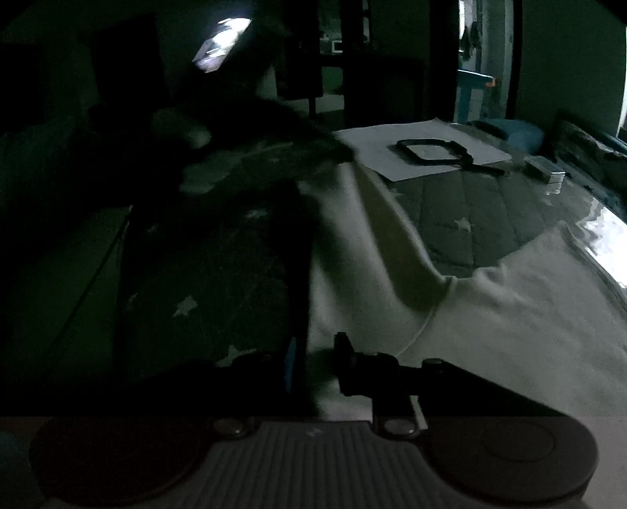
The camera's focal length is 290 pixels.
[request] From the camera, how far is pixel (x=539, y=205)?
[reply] 28.9cm from the camera.
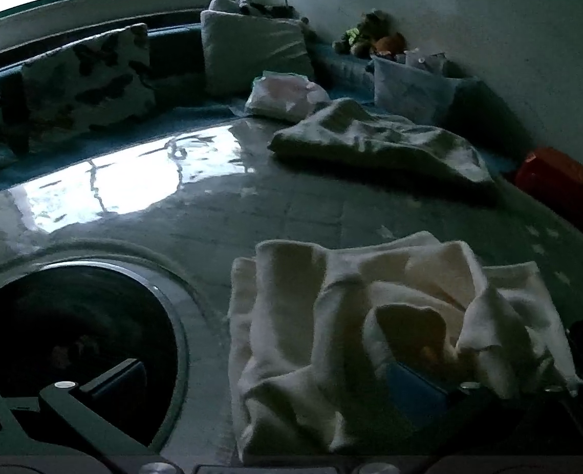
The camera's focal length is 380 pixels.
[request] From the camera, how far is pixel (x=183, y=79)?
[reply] 170.2cm from the camera.
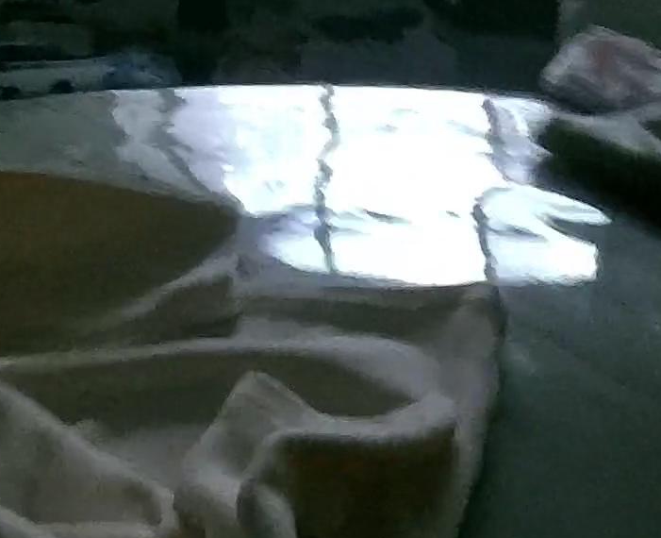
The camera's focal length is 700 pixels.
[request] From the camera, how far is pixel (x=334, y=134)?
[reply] 48.1cm from the camera.
